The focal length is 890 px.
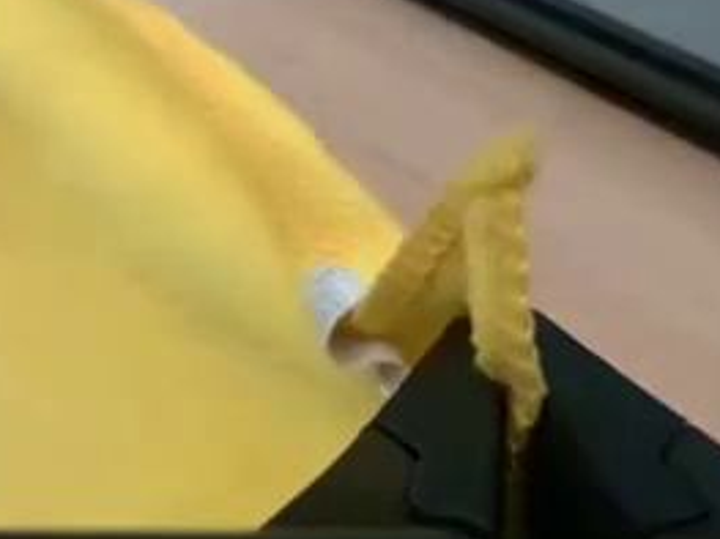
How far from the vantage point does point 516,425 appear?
0.09 m

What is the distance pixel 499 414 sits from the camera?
0.08 m

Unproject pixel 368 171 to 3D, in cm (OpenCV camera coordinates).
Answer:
(0.3, -3.6, 31.7)

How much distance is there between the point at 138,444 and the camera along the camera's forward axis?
0.922 ft

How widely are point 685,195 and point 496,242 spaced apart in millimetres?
207

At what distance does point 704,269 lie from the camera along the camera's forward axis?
0.874ft

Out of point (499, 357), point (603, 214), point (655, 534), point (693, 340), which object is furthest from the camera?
point (603, 214)

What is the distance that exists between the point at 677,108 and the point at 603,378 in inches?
9.00

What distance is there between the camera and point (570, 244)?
282mm

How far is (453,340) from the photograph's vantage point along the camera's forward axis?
9.6 centimetres

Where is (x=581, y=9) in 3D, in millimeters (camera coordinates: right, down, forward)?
(81, -94, 312)

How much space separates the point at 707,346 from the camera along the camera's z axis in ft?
0.84

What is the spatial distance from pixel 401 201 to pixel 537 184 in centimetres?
4.7

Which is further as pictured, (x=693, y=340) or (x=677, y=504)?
(x=693, y=340)

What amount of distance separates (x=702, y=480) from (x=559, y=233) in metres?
0.23

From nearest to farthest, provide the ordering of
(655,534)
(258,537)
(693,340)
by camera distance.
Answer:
(258,537) → (655,534) → (693,340)

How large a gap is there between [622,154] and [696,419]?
0.09 meters

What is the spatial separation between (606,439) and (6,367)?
275 mm

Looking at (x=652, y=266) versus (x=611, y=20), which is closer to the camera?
(x=652, y=266)

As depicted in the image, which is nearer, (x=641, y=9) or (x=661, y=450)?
(x=661, y=450)

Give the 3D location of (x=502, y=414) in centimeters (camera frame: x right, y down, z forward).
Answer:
(1.3, 1.3, 8.2)

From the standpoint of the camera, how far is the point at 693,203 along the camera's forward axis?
27.8 centimetres

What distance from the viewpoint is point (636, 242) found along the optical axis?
0.28 m
